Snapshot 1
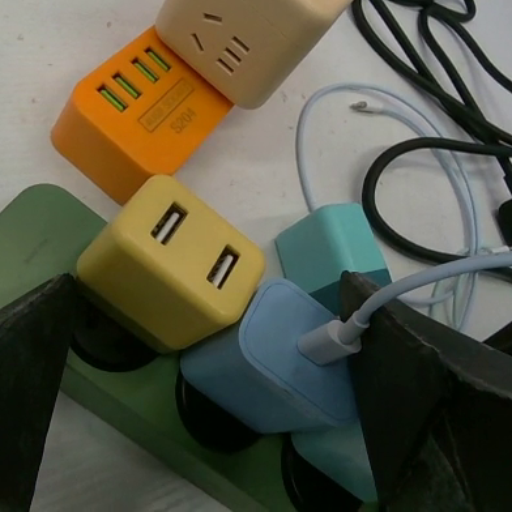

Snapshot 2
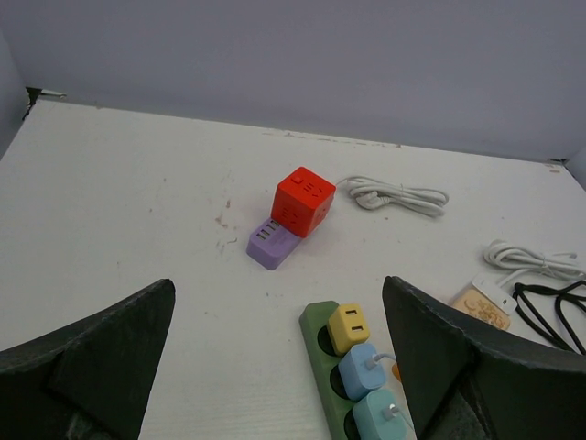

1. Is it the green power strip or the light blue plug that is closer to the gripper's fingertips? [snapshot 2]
The light blue plug.
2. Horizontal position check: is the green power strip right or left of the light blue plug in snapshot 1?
Left.
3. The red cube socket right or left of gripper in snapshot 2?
Right.
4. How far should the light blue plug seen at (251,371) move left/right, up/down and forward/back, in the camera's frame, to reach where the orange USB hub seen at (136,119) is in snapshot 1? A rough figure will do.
41 millimeters to the left / 76 millimeters up / 58 millimeters forward.
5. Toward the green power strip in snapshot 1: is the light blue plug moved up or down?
Up.
